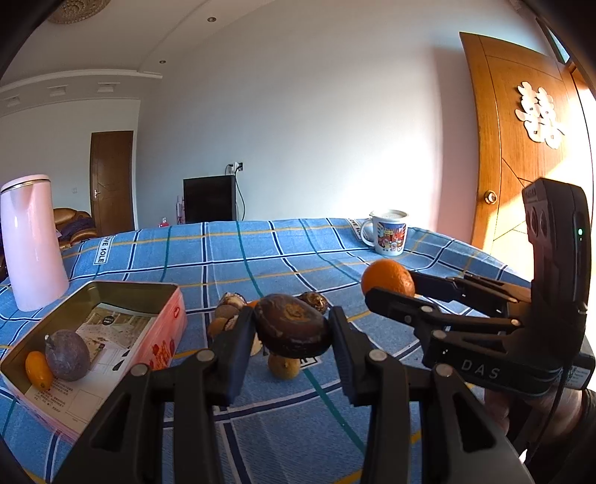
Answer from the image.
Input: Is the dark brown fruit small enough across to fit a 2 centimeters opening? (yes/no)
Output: no
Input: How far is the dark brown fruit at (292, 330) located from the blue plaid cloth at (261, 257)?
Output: around 35.9 centimeters
